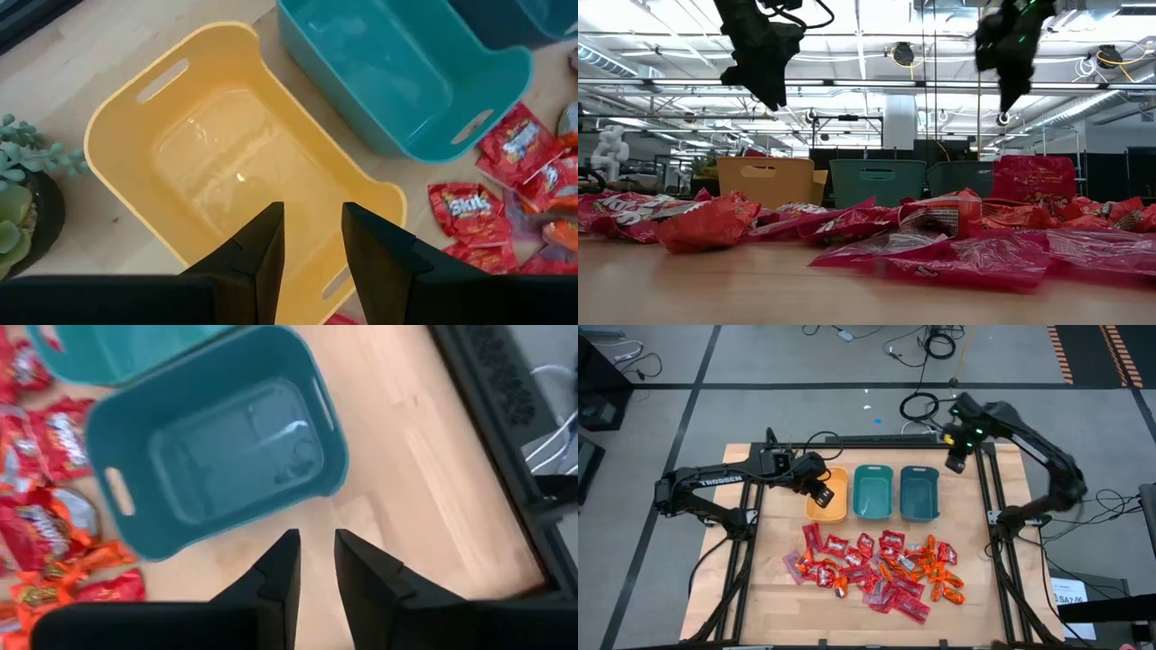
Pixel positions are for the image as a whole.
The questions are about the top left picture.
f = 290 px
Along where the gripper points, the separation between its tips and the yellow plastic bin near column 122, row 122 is 11 cm.
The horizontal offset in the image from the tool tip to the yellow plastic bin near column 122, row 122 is 13 cm left.
